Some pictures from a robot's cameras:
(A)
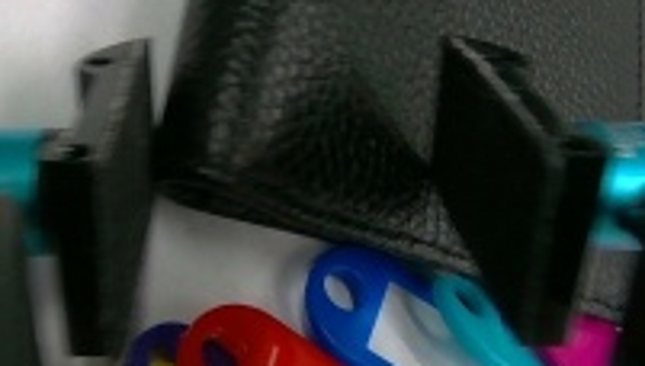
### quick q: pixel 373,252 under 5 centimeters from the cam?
No.

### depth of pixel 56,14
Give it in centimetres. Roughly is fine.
Approximately 10 centimeters.

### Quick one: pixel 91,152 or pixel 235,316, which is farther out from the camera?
Pixel 235,316.

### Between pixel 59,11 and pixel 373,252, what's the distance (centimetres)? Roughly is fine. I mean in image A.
Approximately 6 centimeters.

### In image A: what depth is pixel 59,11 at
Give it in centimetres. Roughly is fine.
Approximately 10 centimeters.

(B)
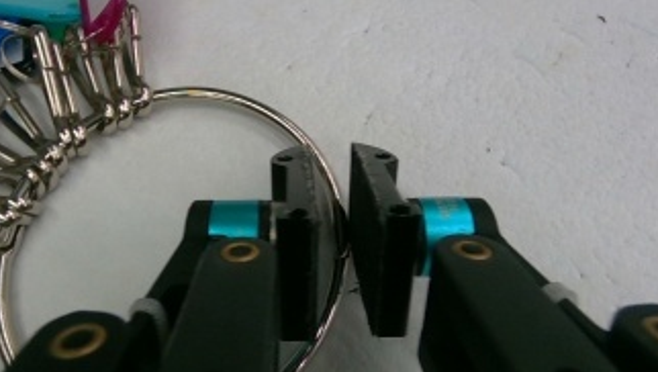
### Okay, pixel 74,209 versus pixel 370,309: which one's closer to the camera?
Pixel 370,309.

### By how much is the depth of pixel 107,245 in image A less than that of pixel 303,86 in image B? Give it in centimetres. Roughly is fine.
6 centimeters.

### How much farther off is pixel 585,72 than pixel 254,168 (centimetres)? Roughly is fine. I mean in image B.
Approximately 2 centimeters.

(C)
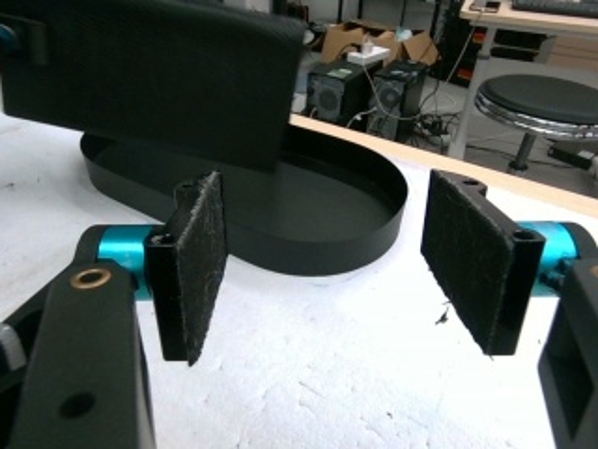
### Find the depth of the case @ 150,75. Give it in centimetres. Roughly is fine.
Approximately 26 centimeters.

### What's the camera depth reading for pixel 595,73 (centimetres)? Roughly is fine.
Approximately 146 centimeters.

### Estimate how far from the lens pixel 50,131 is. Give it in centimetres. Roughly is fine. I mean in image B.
Approximately 12 centimeters.

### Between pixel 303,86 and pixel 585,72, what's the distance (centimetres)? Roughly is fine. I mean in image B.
Approximately 8 centimeters.

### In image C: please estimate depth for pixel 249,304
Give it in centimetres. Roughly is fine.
Approximately 25 centimeters.

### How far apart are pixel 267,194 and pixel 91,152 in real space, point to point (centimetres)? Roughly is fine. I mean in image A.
Approximately 3 centimeters.

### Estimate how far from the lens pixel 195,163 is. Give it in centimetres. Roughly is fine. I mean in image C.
Approximately 38 centimeters.

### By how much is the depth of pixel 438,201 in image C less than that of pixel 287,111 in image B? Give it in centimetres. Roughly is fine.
2 centimeters.

